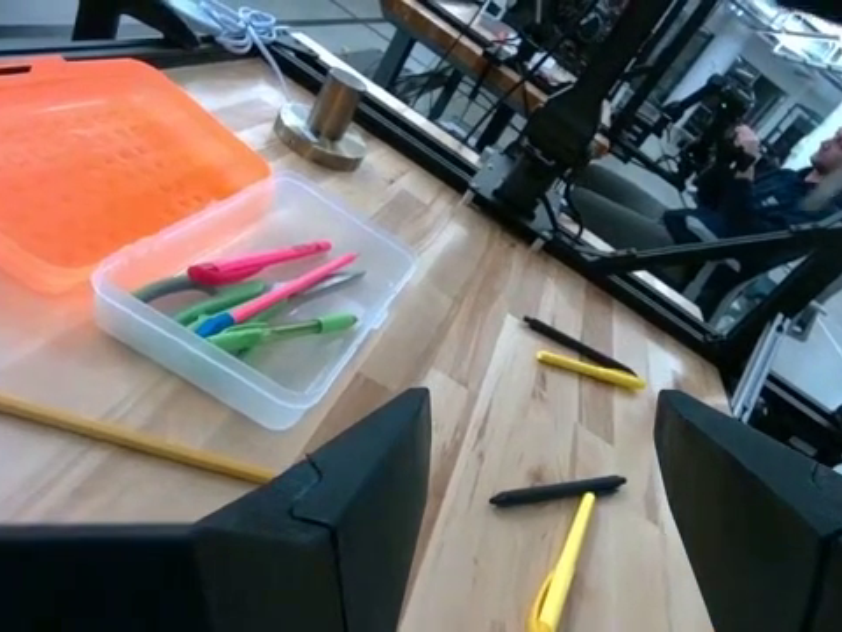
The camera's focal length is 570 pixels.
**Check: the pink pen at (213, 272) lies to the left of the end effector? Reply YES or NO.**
YES

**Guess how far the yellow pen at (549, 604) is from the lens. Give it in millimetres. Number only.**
326

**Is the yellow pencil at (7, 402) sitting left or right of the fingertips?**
left

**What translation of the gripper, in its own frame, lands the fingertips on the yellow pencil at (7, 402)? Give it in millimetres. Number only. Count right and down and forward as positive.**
-227, 63, 122

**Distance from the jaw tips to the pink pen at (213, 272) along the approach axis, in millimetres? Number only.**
244

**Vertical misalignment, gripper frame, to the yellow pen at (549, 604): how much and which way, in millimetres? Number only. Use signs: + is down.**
209

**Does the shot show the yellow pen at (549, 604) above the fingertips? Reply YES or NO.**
NO

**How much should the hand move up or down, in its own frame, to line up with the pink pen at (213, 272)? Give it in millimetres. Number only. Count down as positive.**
37

